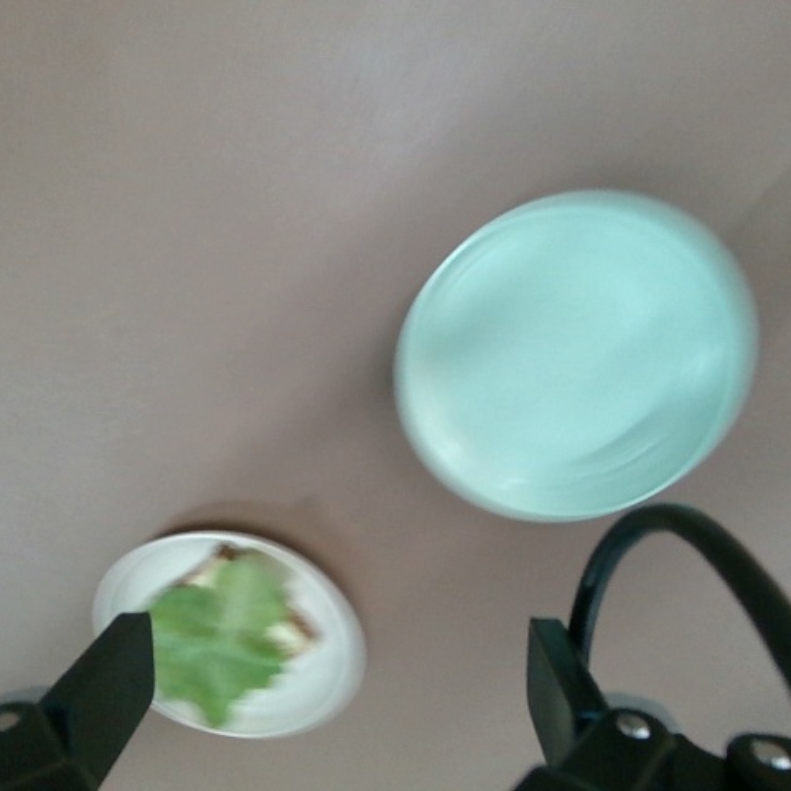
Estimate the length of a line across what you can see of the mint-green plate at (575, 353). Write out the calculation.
True size ≈ 21.8 cm
Opposite edges: (409, 439), (739, 274)
Size in the image = √((739 - 409)² + (439 - 274)²) = 369 px
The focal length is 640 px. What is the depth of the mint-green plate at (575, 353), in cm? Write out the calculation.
Depth = focal length · true size / size in the image = 640 · 21.8 / 369 = 37.8 cm
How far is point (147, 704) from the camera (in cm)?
14.4
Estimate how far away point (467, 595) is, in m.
0.476
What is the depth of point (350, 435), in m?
0.432
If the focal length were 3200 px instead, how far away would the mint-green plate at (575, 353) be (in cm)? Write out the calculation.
Depth = focal length · true size / size in the image = 3200 · 21.8 / 369 = 189.1 cm
